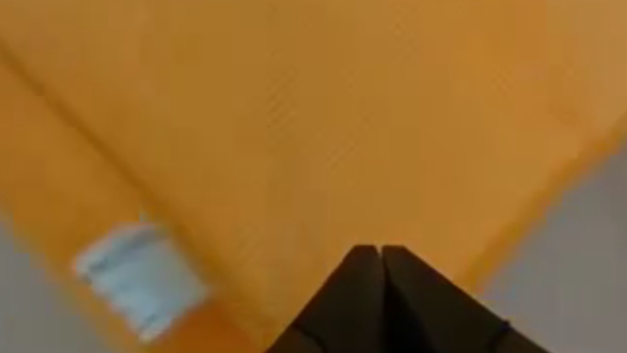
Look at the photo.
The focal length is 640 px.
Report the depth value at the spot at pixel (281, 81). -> Approximately 5.5 inches.
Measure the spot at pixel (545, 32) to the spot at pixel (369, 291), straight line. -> Approximately 3.7 inches.
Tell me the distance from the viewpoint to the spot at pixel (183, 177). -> Approximately 5.4 inches.
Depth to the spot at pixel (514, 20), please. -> Approximately 5.8 inches.
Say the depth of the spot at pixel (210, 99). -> Approximately 5.4 inches.
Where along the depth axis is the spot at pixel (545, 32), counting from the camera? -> Approximately 5.9 inches.
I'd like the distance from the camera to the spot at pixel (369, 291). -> Approximately 3.4 inches.
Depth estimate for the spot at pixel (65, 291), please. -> Approximately 5.3 inches.
